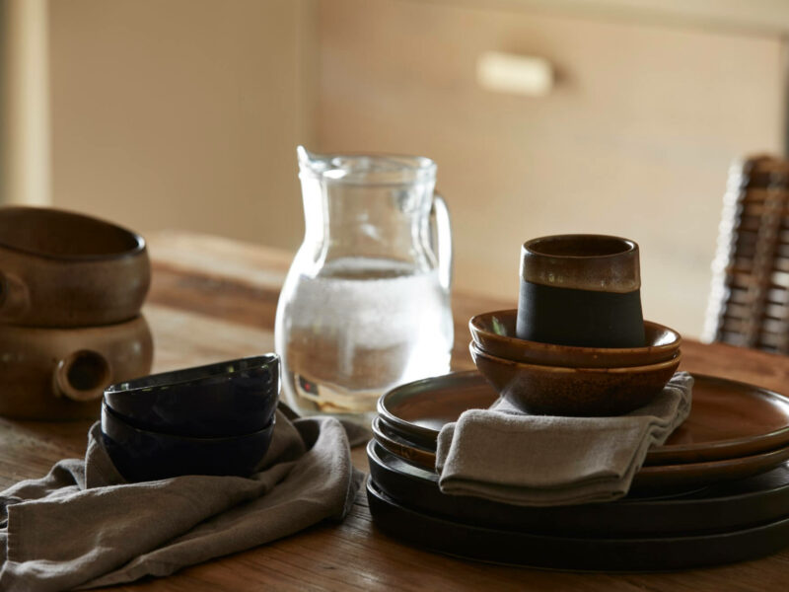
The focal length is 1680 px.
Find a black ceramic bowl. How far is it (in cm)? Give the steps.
Position in the image: (179, 451)
Endpoints: (106, 445), (263, 455)
Apparent size = √((263 − 106)² + (455 − 445)²) = 157 px
Actual size ≈ 11.3 cm
Depth = focal length × actual size ÷ apparent size = 1680 × 11.3 ÷ 157 = 120.9 cm
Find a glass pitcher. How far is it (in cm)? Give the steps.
Position in the image: (366, 282)
Endpoints: (344, 412), (386, 156)
Apparent size = √((386 − 344)² + (412 − 156)²) = 259 px
Actual size ≈ 22.4 cm
Depth = focal length × actual size ÷ apparent size = 1680 × 22.4 ÷ 259 = 145.3 cm
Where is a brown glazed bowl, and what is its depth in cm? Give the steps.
Position in the image: (569, 356)
Endpoints: (472, 336), (676, 352)
Apparent size = √((676 − 472)² + (352 − 336)²) = 205 px
Actual size ≈ 14.1 cm
Depth = focal length × actual size ÷ apparent size = 1680 × 14.1 ÷ 205 = 115.6 cm
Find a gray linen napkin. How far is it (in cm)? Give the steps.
Position in the image: (554, 451)
Endpoints: (438, 471), (686, 415)
Apparent size = √((686 − 438)² + (471 − 415)²) = 254 px
Actual size ≈ 16.8 cm
Depth = focal length × actual size ÷ apparent size = 1680 × 16.8 ÷ 254 = 111.1 cm
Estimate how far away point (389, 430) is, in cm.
122.1
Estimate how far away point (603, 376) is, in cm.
114.7
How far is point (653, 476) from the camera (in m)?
1.122
